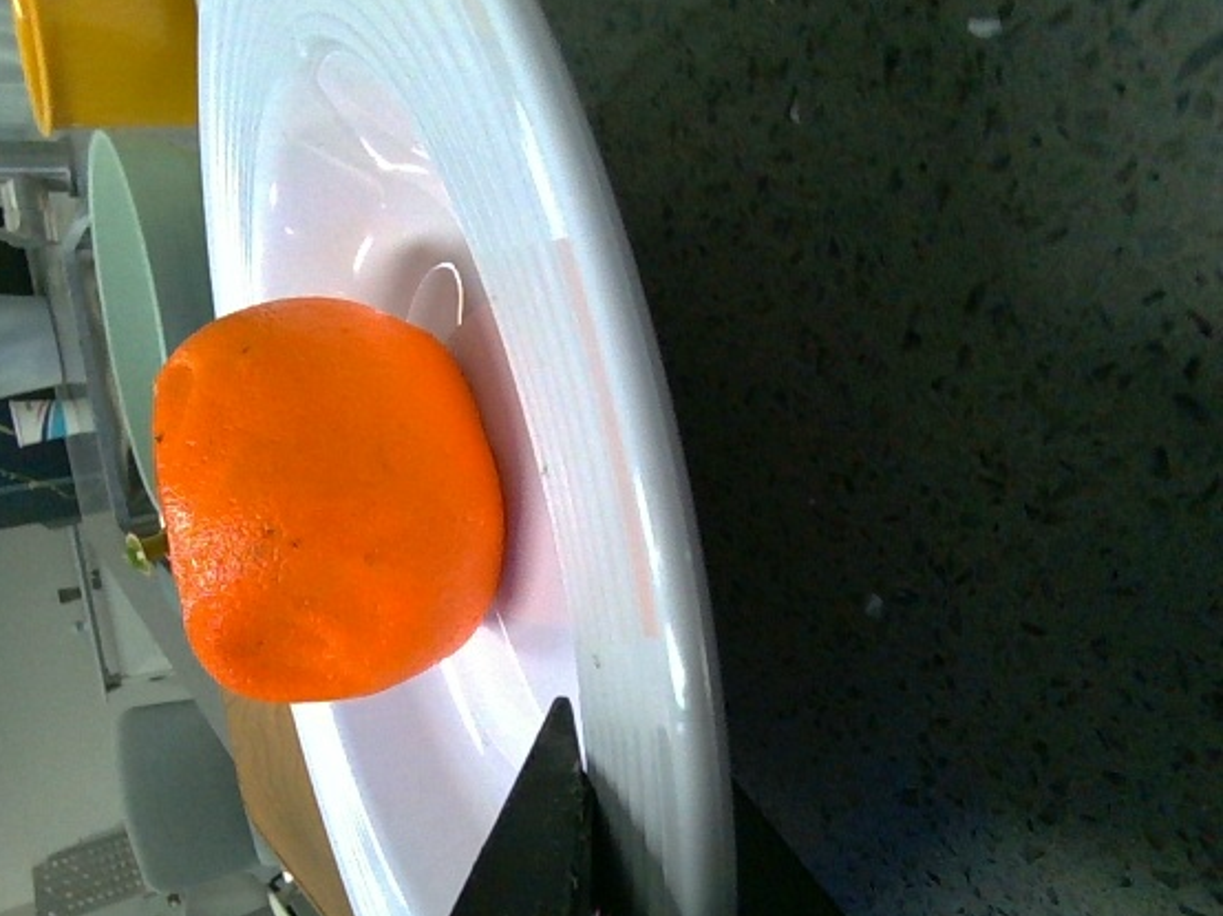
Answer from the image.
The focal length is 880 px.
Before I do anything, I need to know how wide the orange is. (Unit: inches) 2.1 inches.
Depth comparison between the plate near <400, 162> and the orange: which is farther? The plate.
